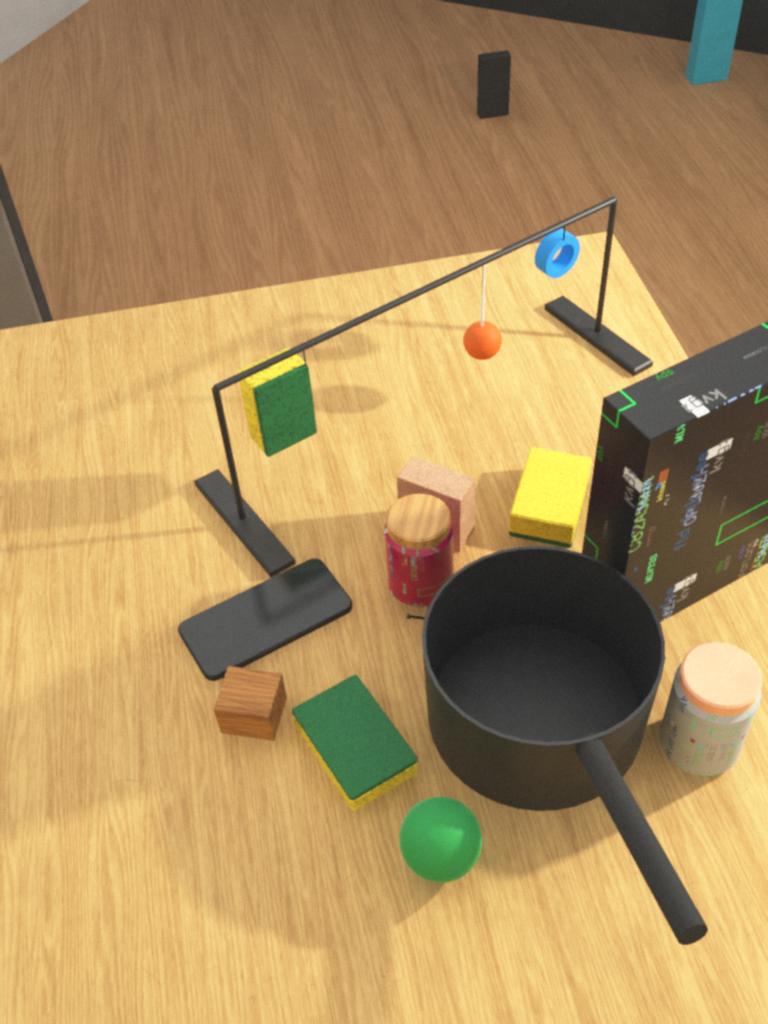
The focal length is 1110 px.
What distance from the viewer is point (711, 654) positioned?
2.970 feet

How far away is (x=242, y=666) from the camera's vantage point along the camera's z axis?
1048mm

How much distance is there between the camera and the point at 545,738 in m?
0.982

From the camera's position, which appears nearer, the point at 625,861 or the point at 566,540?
the point at 625,861

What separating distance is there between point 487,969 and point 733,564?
0.448m

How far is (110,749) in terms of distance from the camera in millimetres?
999

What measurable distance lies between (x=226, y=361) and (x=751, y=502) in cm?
65.4

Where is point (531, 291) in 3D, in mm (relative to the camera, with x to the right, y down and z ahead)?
(188, -281, 1415)

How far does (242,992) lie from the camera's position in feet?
2.796

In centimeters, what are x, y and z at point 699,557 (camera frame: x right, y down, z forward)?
(28.9, 4.2, 101.5)

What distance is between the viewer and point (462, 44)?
12.620 feet

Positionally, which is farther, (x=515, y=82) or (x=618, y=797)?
(x=515, y=82)

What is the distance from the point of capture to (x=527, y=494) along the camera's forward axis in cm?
113.6

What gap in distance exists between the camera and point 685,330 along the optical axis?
277.7 cm

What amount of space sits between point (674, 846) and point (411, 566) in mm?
334

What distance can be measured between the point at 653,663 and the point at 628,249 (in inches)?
89.73

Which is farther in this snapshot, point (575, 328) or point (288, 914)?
point (575, 328)
